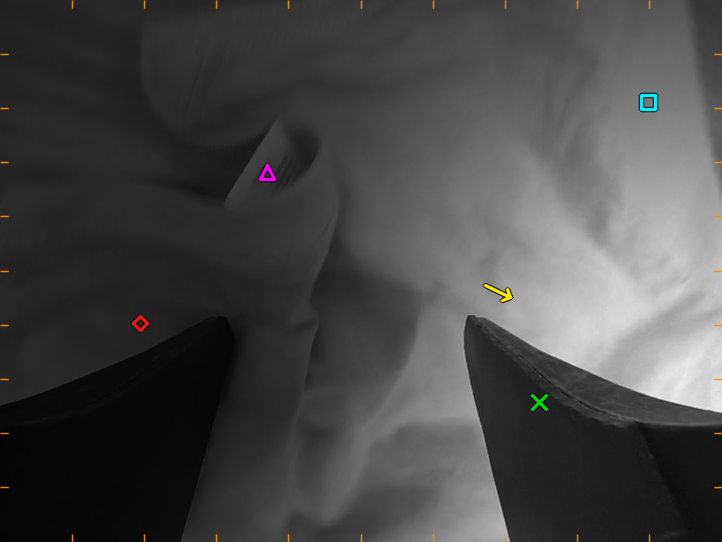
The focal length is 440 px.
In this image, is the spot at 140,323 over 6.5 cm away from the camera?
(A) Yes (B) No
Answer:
(A)
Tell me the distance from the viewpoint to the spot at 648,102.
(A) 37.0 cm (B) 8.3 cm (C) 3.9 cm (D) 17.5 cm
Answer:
(D)
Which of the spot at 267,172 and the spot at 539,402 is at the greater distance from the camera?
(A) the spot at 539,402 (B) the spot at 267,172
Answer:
(B)
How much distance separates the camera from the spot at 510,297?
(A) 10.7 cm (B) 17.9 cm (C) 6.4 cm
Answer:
(B)
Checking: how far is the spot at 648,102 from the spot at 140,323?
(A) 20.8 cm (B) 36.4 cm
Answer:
(A)
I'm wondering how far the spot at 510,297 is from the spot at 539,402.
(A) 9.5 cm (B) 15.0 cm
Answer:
(A)
